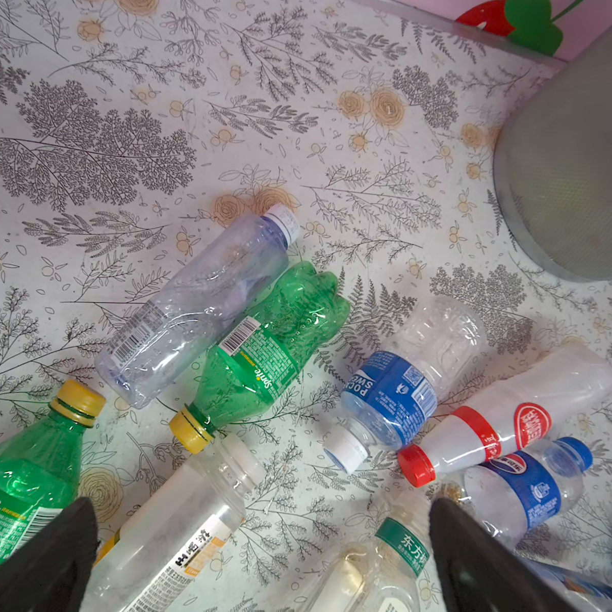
Should I tell a person facing the camera to turn to their left from the red cap seen at (414, 462) to find the blue cap seen at (577, 447)? Format: JSON
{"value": "yes"}
With y growing downward, would a filter keeping objects whose y is smaller than the y of the white cap seen at (346, 451) keep the green Sprite bottle seen at (268, 347)? Format: JSON
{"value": "yes"}
To set a cup down right next to the blue cap seen at (577, 447), which side of the image should it go on, right or left? Format: JSON
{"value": "right"}
